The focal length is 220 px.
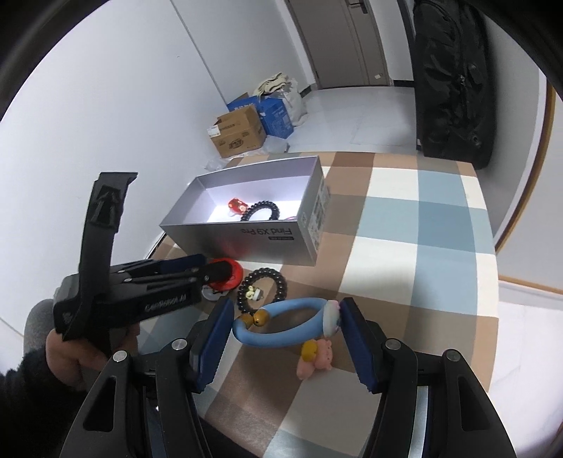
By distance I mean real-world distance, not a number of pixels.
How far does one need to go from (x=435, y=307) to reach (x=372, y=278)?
6.2 cm

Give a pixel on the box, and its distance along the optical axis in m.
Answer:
[246,242], 0.203 m

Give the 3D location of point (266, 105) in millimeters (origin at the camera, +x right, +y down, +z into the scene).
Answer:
(-130, -861, 1138)

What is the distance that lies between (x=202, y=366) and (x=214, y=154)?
4.369ft

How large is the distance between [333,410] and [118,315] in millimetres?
159

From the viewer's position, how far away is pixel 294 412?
0.416 feet

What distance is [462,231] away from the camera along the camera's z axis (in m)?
0.17

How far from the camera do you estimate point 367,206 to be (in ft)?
0.75

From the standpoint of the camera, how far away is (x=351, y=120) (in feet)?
4.19

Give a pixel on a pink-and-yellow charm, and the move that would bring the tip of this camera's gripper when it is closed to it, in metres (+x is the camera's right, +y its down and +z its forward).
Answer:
(314, 359), offset (0.018, 0.044, 0.008)

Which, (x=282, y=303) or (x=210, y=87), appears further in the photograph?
(x=210, y=87)

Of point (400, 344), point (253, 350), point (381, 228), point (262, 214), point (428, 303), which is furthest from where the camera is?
point (262, 214)

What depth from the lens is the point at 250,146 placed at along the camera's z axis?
3.575ft

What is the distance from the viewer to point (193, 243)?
0.24m

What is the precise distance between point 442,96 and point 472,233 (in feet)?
0.97

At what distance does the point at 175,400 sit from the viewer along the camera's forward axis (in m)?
0.04

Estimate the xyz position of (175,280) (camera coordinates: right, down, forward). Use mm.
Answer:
(-84, 27, 147)

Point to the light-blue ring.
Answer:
(281, 325)

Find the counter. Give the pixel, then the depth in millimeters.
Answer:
[422,225], 189 millimeters

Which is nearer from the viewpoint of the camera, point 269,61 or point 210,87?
point 210,87

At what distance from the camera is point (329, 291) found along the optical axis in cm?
18.3
